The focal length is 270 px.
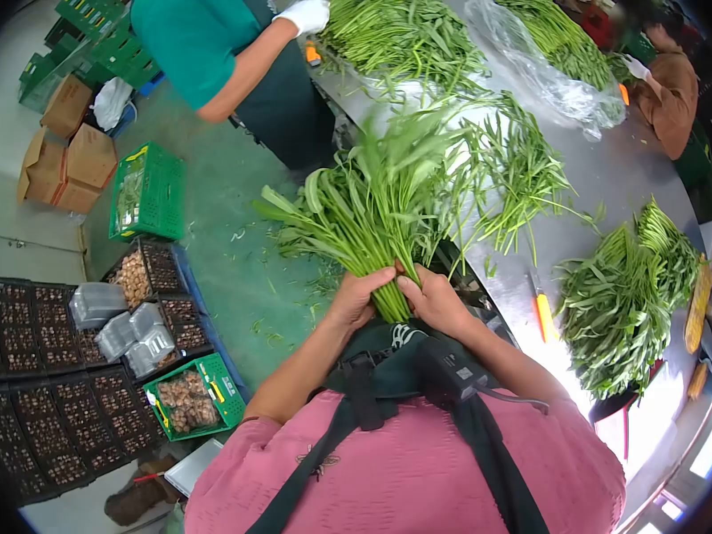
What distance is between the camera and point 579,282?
0.489 meters

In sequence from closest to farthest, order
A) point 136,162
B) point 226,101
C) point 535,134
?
point 226,101 → point 535,134 → point 136,162

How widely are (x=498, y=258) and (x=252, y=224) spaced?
139.4cm

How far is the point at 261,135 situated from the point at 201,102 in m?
0.355

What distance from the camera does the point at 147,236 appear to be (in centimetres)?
137.9

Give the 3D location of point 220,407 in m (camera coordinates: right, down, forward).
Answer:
(-0.657, 0.697, 1.092)

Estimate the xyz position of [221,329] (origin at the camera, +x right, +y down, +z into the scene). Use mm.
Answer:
(-823, 390, 1506)

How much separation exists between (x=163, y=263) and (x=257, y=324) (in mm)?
696

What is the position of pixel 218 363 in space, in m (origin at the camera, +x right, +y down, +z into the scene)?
(-0.733, 0.523, 1.269)

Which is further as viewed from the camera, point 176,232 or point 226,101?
point 176,232

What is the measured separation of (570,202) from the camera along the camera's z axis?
0.531 m

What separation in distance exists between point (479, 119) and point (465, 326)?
531mm

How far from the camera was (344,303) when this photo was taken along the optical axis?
0.413 metres

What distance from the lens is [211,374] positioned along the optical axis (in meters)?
1.167

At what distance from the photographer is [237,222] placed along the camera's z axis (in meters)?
1.576

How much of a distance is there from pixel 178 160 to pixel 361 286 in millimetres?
1989

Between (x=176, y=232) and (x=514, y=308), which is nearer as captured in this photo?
(x=514, y=308)

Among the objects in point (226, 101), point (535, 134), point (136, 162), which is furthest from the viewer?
point (136, 162)

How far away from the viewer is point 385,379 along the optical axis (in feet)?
0.808

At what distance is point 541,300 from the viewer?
0.514m

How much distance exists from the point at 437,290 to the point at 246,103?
2.144 feet

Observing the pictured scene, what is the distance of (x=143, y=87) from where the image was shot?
68.12 inches

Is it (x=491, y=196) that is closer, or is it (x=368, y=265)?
(x=368, y=265)
